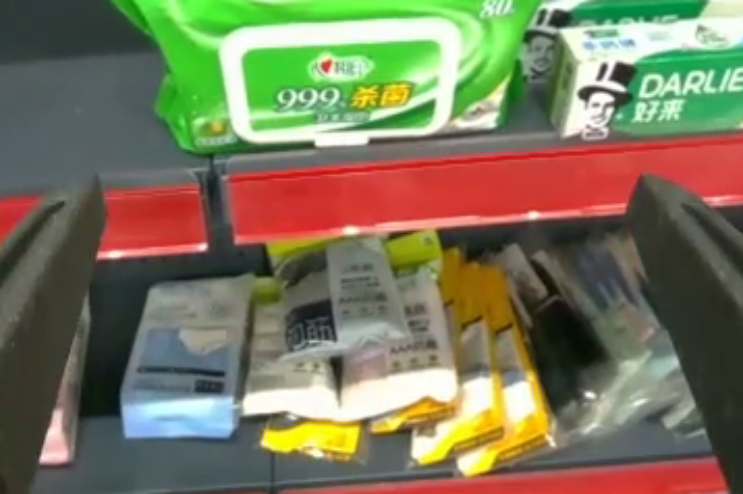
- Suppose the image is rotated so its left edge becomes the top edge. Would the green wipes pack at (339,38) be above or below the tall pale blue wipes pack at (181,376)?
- below
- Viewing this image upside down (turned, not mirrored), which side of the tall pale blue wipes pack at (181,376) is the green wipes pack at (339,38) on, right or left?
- left
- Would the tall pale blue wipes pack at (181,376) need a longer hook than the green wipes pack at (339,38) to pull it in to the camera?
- yes
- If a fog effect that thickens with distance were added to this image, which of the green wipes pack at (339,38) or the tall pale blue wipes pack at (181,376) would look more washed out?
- the tall pale blue wipes pack
